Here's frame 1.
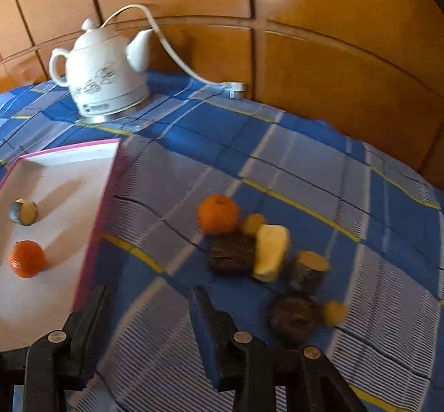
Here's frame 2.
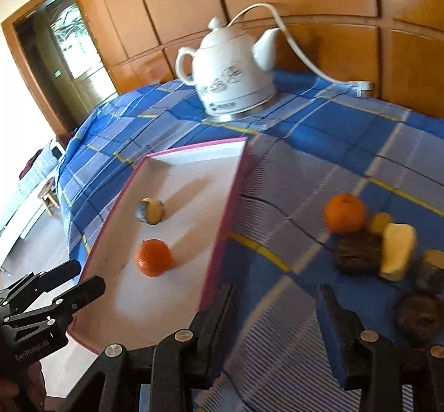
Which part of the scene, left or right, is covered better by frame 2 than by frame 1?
left
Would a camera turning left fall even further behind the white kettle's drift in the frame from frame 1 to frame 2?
yes
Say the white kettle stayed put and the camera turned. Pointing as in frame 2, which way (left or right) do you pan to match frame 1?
right
